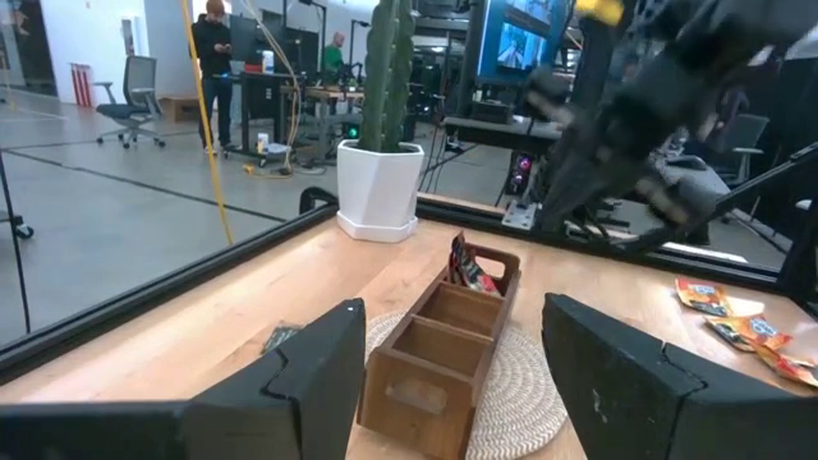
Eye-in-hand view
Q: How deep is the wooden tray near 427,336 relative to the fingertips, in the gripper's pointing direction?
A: I'd say 7.6 inches.
